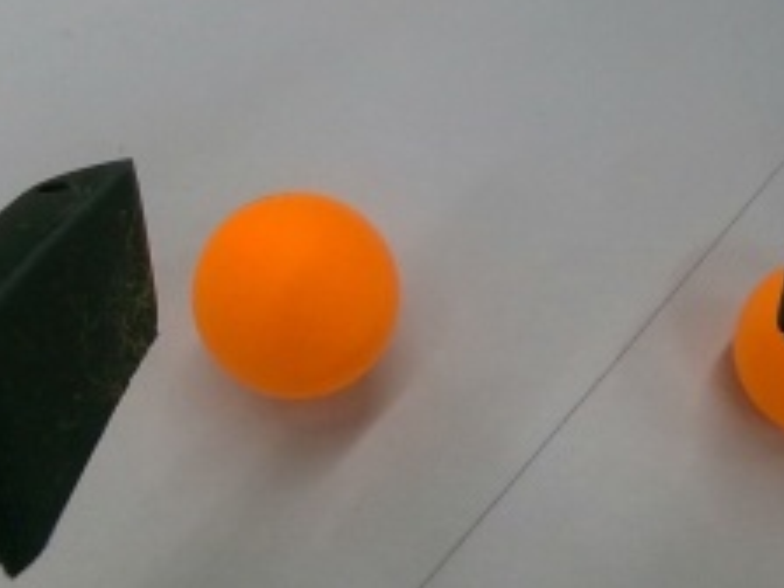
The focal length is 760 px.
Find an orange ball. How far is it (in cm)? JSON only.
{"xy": [299, 274], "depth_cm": 13.3}
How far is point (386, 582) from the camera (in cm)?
14.3
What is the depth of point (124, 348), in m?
0.092
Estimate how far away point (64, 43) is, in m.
0.199
